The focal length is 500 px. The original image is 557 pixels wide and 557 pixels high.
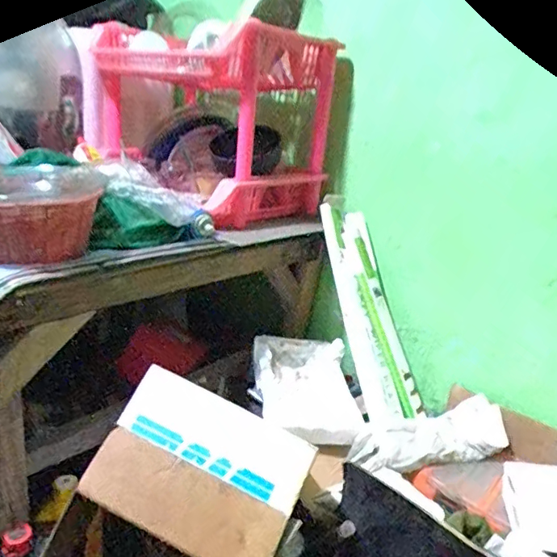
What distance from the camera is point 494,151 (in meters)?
0.905

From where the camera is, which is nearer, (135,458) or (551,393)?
(135,458)

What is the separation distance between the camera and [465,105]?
3.030 ft

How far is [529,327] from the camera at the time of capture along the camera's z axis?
885mm

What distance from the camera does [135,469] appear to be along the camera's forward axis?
0.656m

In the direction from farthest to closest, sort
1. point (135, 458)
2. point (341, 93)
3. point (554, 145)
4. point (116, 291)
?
1. point (341, 93)
2. point (554, 145)
3. point (116, 291)
4. point (135, 458)

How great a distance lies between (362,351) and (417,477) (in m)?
0.248

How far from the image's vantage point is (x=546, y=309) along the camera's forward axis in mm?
864

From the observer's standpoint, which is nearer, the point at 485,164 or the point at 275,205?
the point at 485,164

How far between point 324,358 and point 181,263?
40.0 cm

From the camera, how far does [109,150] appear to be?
108.9 cm

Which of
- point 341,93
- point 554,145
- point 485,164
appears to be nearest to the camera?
point 554,145

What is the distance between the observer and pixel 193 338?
101.8cm

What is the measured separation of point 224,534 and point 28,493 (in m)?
0.404

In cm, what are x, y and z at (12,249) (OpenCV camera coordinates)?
(-39.8, -4.4, 75.3)

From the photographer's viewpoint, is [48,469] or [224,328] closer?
[48,469]

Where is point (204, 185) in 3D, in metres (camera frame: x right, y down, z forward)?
(-0.149, -0.188, 1.014)

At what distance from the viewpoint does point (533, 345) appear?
884 mm

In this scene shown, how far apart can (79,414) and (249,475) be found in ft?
1.123

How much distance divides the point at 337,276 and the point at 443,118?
362 millimetres

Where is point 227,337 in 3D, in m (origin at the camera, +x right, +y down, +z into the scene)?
(-0.109, 0.125, 1.073)

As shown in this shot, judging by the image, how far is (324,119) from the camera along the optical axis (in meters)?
1.034

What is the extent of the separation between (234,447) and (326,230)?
0.471 metres
